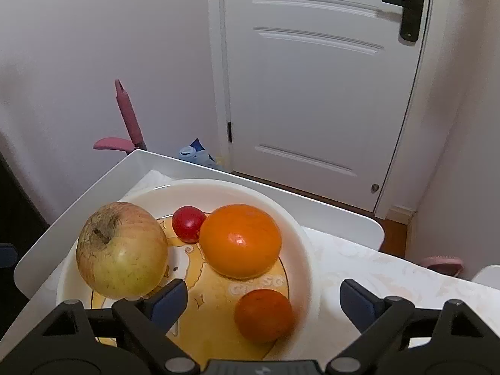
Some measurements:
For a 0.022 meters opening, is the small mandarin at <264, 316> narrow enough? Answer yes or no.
No
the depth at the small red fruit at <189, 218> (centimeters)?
Roughly 22.7 centimeters
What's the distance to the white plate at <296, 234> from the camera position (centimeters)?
Roughly 21.3 centimeters
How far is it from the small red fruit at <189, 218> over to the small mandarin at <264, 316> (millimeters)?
Roughly 106 millimeters
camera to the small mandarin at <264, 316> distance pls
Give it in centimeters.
Roughly 16.5 centimeters
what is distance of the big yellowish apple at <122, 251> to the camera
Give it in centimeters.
Roughly 16.3 centimeters
